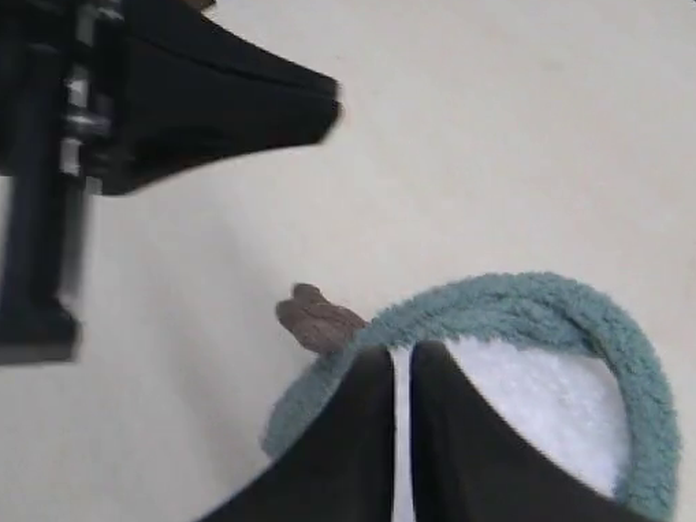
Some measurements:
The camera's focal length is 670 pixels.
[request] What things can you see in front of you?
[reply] I can see a fuzzy white and teal item with a small brown part, on a pale surface, along with black gripper parts.
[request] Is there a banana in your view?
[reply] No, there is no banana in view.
[request] In terms of depth, which comes first from the camera: the point at pixel 547,402 or the surface at 603,85?
[reply] the point at pixel 547,402
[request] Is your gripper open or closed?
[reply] It looks open.
